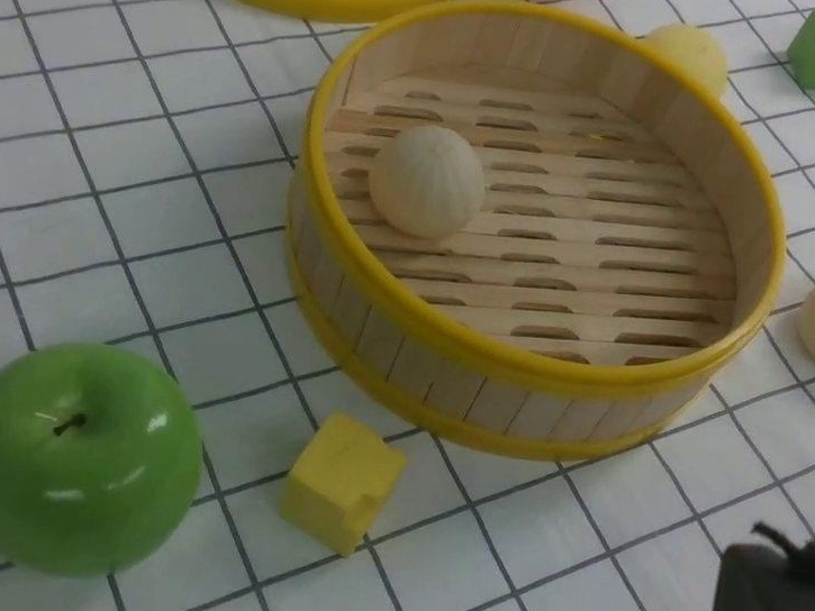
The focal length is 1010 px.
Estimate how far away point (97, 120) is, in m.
0.485
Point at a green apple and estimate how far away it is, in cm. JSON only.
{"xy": [77, 453], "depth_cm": 32.3}
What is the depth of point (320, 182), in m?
0.410
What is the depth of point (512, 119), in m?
0.512
